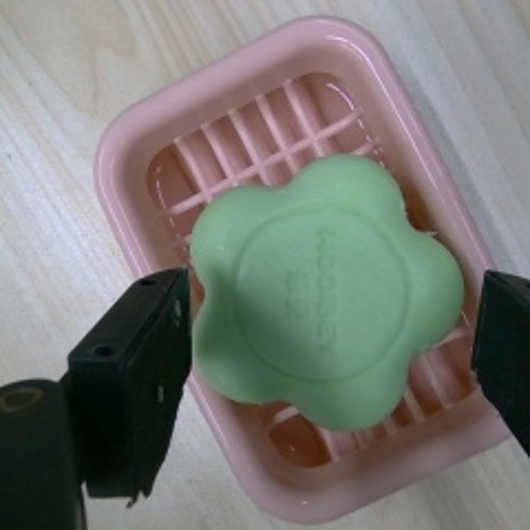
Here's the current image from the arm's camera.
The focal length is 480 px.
The physical width of the green flower-shaped soap bar located at (334,285) comes out to 58 mm.
The green flower-shaped soap bar located at (334,285) has a depth from the camera of 106 mm.
